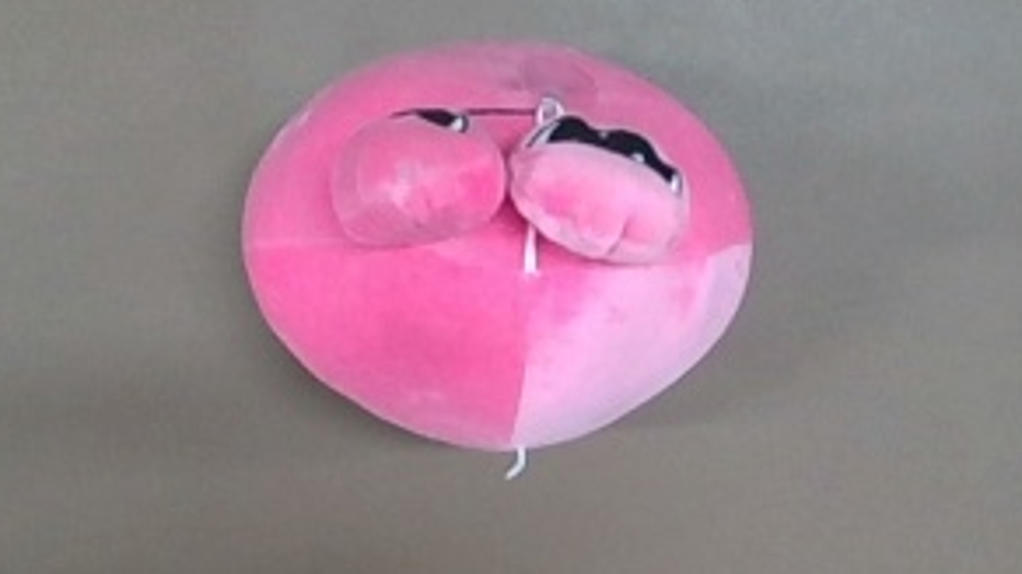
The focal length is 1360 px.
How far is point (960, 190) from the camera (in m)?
0.569
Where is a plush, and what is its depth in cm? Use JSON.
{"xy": [498, 239], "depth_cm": 43.0}
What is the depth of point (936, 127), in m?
0.564
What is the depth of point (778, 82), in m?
0.562
